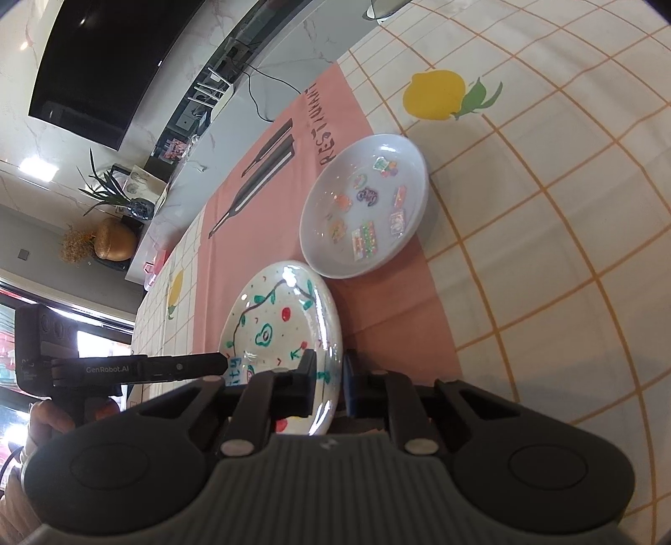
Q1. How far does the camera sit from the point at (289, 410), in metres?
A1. Approximately 0.090 metres.

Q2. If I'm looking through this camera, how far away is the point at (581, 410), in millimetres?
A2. Approximately 81 millimetres.

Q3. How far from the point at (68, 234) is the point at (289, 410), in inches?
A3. Approximately 102.0 inches.

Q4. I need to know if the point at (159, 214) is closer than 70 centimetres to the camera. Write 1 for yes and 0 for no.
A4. 0

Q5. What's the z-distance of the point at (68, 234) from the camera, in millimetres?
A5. Approximately 1744 millimetres.

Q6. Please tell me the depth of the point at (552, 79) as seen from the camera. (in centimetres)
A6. Approximately 11.5 centimetres.

